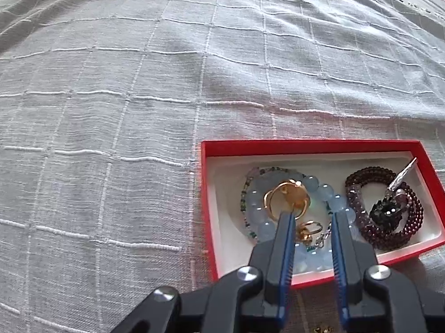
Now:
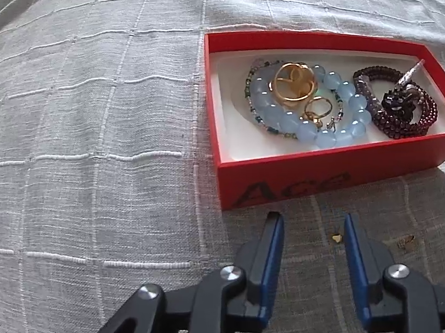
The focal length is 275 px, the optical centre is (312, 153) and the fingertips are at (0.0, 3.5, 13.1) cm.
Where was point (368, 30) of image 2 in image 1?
[365, 109]
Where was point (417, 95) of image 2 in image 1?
[405, 201]
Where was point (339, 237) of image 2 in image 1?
[319, 330]
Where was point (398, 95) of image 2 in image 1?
[386, 206]
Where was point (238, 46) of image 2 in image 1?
[234, 152]
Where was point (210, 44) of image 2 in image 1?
[206, 150]
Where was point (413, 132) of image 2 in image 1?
[396, 241]
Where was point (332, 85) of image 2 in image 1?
[325, 197]
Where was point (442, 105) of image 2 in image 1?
[428, 206]
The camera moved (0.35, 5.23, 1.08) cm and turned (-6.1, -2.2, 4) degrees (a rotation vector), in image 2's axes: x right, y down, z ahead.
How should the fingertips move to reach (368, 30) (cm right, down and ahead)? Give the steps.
Same point in image 1: (365, 109)
Lens distortion: too large to triangulate
Depth ≈ 27.9 cm
Right of the camera ≈ 6.2 cm
Down from the camera ≈ -13.7 cm
From the fingertips = (right, down, depth) - fingertips = (6.2, -13.7, 27.9) - (0.0, 3.5, 13.1) = (6.2, -17.2, 14.8) cm
Between the fingers? no
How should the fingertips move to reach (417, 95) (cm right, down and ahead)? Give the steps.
Same point in image 1: (405, 201)
Lens distortion: too large to triangulate
Depth ≈ 18.8 cm
Right of the camera ≈ 7.7 cm
Down from the camera ≈ -4.2 cm
From the fingertips = (right, down, depth) - fingertips = (7.7, -4.2, 18.8) - (0.0, 3.5, 13.1) = (7.7, -7.7, 5.7) cm
Between the fingers? no
